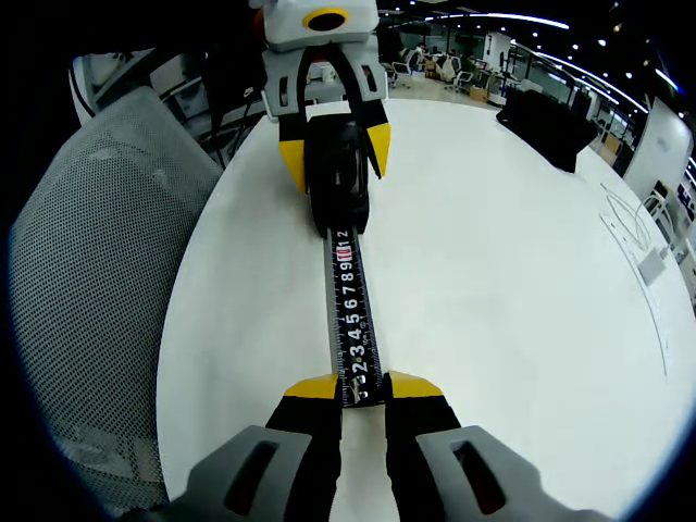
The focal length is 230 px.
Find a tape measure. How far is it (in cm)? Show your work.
Position in the image: (353, 343)
Endpoints: (329, 321), (370, 314)
Size in pixels = √((370 − 329)² + (321 − 314)²) = 42 px
True size ≈ 2.5 cm
Depth = focal length × true size / size in pixels = 230 × 2.5 / 42 = 13.7 cm
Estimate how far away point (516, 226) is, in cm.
18.8
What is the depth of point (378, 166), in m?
0.181
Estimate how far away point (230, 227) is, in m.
0.202
